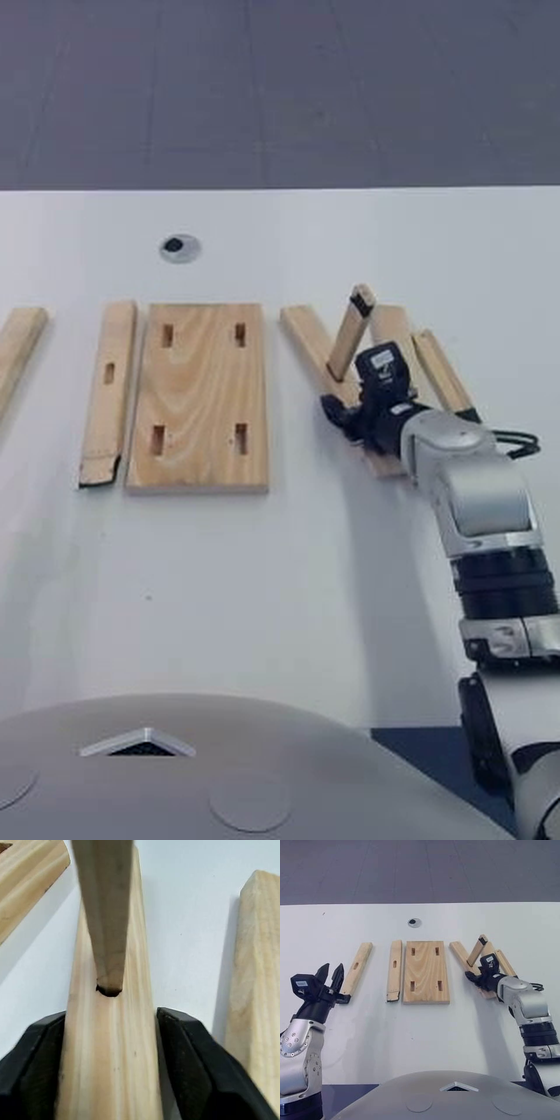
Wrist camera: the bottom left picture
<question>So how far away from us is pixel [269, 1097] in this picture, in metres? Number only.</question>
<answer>0.070</answer>
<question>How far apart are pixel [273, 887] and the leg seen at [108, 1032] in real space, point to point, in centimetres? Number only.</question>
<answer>16.3</answer>
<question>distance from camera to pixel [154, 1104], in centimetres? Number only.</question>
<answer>6.5</answer>
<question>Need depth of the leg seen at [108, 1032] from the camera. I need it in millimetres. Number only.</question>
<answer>73</answer>
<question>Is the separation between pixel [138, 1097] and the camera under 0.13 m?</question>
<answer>yes</answer>
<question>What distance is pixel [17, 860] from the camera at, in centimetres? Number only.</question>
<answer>13.6</answer>
